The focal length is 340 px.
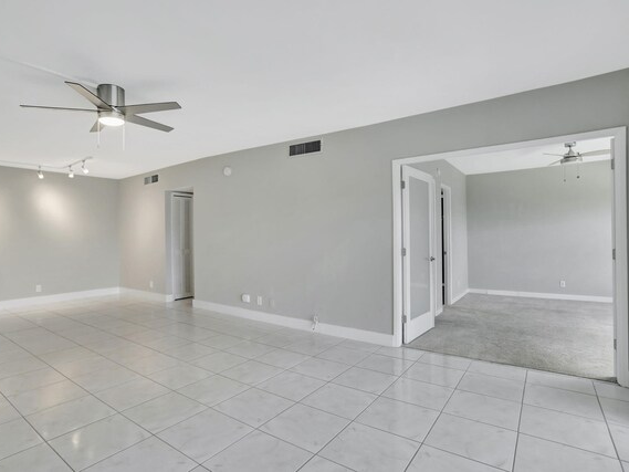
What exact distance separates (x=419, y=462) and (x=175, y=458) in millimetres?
1466

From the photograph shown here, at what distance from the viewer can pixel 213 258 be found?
19.5ft

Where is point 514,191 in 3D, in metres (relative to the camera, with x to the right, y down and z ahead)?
(4.40, -0.97, 7.59)

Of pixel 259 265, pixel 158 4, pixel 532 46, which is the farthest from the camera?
pixel 259 265

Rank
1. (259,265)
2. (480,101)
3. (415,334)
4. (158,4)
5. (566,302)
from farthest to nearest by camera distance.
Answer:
(566,302), (259,265), (415,334), (480,101), (158,4)

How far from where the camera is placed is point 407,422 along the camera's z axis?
96.1 inches

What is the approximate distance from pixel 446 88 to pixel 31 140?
5419 mm

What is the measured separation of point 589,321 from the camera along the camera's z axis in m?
5.32

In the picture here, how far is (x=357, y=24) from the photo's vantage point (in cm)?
225

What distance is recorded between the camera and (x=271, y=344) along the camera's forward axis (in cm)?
420

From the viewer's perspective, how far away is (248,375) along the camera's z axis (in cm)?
326

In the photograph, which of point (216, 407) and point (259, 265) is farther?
point (259, 265)

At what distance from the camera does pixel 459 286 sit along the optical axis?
23.8 feet

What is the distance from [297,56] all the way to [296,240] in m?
2.69

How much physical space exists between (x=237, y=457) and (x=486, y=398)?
2.05m

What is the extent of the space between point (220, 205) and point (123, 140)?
176 cm

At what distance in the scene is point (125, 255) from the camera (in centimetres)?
787

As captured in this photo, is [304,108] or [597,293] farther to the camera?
[597,293]

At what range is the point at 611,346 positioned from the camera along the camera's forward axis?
162 inches

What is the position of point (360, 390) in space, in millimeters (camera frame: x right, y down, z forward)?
(399, 1349, 2946)

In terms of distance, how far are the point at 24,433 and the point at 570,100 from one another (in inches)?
203

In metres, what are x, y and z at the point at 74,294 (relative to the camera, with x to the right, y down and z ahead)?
(-5.34, 1.30, 7.26)

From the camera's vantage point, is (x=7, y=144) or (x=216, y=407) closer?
(x=216, y=407)
